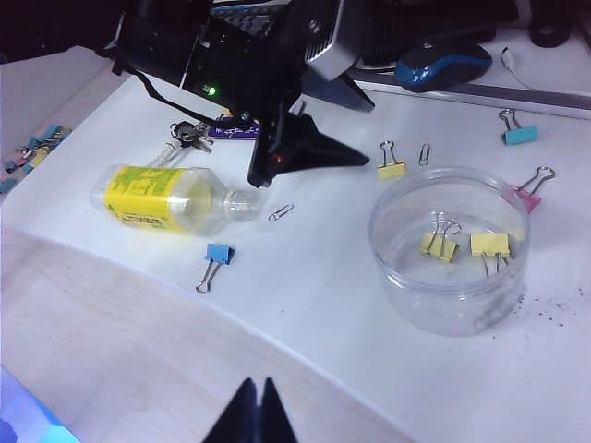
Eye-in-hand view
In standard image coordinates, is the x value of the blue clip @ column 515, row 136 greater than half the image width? yes
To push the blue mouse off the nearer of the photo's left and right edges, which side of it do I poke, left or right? left
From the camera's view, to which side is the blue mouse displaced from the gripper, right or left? right
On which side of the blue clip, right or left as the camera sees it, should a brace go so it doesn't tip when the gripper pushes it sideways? right
